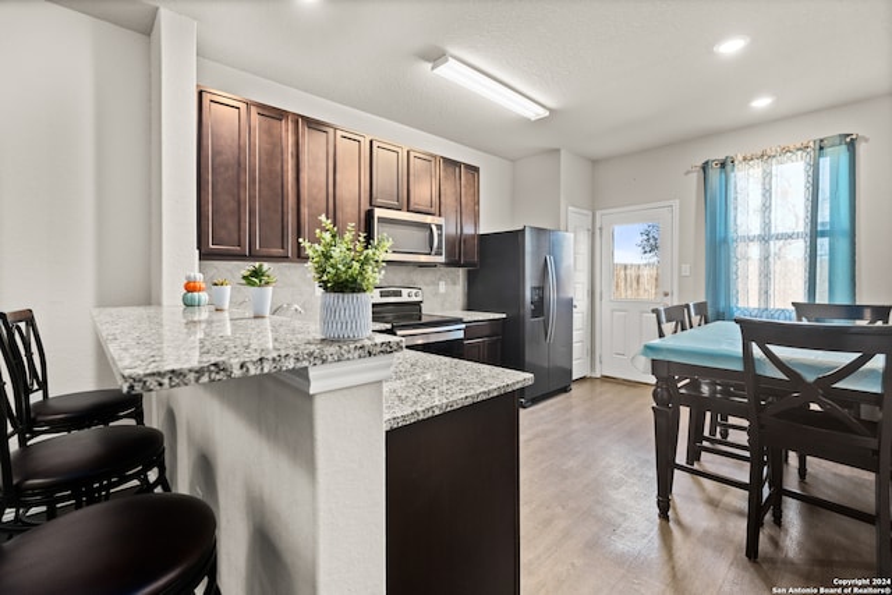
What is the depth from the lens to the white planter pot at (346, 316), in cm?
82.2
